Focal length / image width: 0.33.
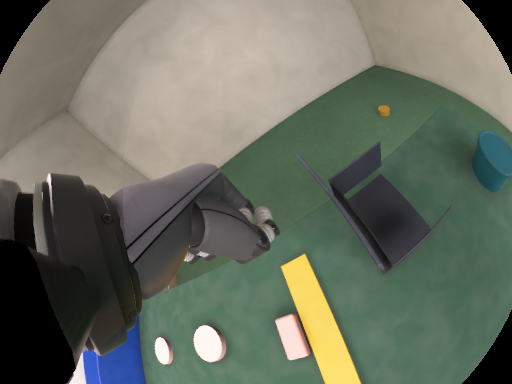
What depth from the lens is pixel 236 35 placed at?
1.222 m

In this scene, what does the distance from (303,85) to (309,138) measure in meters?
0.815

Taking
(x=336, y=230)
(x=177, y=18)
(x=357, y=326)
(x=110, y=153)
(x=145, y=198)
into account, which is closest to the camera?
(x=145, y=198)

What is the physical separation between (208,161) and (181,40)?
1.547 m

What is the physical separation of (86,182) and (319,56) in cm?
297.3

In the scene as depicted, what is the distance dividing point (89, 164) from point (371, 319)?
7.529 feet

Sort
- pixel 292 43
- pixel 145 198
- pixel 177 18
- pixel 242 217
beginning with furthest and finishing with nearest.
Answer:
pixel 292 43 > pixel 177 18 > pixel 242 217 > pixel 145 198

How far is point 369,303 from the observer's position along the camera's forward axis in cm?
17.1

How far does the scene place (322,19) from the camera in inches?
45.83

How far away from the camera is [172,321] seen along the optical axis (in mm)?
343

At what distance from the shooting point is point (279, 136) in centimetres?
187.4

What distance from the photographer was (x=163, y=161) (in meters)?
1.965

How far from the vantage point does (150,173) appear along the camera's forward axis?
2011 millimetres

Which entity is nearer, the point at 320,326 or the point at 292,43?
the point at 320,326

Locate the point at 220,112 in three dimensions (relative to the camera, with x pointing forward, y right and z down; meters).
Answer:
(1.780, -0.409, -0.915)

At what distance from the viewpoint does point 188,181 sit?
0.081m

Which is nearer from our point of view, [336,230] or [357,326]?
[357,326]

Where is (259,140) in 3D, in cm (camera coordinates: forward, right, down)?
(207.0, 4.4, -64.8)

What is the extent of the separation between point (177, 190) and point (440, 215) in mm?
351

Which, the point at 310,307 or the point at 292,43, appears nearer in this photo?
the point at 310,307

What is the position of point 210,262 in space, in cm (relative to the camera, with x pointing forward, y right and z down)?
(141.8, -41.4, 64.2)

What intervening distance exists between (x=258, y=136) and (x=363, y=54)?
2.055 meters

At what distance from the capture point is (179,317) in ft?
1.117
